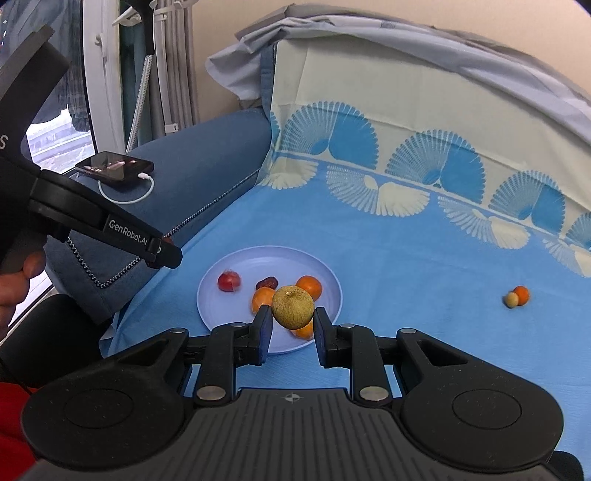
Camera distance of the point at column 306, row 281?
384mm

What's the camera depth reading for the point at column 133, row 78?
720mm

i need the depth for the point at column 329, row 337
103mm

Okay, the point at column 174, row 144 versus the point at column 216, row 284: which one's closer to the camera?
the point at column 216, row 284

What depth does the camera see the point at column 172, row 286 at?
391mm

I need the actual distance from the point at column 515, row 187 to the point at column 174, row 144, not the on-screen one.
832mm

